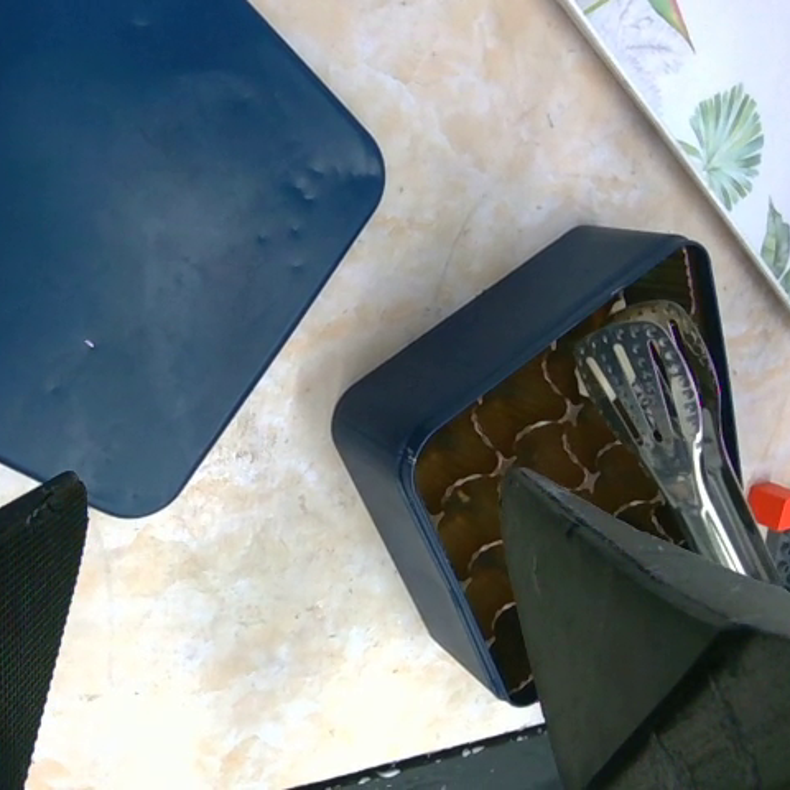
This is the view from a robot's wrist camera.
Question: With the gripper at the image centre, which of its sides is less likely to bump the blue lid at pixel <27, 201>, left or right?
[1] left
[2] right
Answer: [2]

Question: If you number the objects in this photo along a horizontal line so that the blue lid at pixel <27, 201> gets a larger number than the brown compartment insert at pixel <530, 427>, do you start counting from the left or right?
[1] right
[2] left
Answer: [1]

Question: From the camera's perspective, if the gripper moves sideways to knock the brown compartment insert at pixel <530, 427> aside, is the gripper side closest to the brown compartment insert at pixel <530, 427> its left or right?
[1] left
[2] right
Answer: [2]

